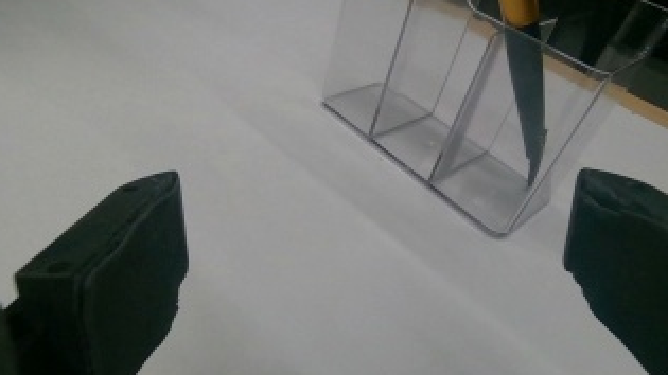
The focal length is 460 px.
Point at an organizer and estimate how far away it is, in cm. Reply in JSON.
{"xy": [420, 90], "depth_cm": 21.2}
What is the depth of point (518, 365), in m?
0.162
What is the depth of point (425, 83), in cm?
21.0
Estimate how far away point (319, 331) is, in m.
0.156
